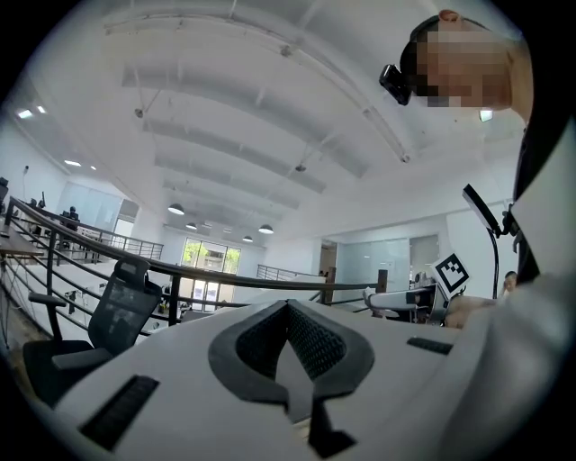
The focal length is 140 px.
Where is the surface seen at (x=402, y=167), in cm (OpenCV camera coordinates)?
(262.5, -151.1, 239.1)

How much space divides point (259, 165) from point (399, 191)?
3480mm

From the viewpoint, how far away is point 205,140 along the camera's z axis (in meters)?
2.781

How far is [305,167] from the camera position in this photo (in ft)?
7.901

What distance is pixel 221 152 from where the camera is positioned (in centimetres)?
306.1

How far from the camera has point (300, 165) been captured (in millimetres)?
2384

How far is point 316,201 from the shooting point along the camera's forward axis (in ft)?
15.234

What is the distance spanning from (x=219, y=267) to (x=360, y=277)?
6285mm

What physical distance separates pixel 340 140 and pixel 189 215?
6976mm

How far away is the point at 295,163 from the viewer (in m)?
3.504

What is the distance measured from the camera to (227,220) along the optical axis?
6.564 meters

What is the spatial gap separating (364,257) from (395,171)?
10.438 ft

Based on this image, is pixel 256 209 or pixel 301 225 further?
pixel 256 209

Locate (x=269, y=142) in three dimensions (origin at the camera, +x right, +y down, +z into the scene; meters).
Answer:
(-0.435, -2.163, 2.901)

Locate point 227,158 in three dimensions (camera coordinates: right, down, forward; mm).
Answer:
(-1736, -2158, 3445)

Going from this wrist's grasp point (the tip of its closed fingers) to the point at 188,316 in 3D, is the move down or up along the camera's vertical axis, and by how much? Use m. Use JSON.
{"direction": "down", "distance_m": 0.456}

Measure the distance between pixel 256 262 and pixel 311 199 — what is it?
4.277 meters

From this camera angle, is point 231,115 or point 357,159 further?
point 357,159

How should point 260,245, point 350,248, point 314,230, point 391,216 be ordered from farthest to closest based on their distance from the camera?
point 260,245 > point 350,248 > point 314,230 > point 391,216

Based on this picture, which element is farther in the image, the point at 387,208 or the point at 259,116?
the point at 387,208

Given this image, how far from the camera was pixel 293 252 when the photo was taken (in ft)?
17.909

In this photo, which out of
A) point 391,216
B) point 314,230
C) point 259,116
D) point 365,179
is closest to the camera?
point 259,116

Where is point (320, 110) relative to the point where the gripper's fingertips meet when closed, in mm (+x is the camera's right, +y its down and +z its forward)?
(572, -2208, 1770)

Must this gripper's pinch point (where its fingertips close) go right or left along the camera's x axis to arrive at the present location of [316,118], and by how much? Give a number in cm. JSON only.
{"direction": "right", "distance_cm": 51.9}

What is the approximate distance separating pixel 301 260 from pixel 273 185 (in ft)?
9.610

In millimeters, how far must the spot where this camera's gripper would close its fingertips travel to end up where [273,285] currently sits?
1099

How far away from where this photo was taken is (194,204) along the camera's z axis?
18.786 feet
